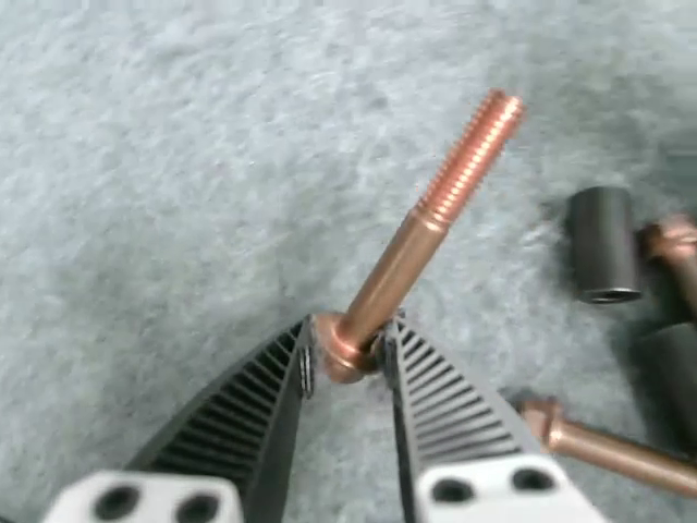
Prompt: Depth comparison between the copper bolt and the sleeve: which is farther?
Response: The sleeve is the more distant one.

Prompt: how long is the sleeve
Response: About 1.4 inches, I think.

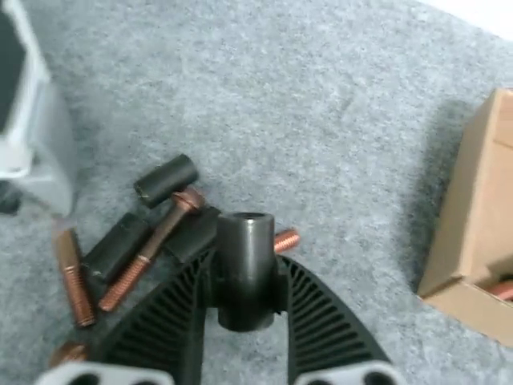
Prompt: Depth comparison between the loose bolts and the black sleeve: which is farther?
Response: The loose bolts is the more distant one.

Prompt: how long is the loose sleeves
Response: About 1.4 inches, I think.

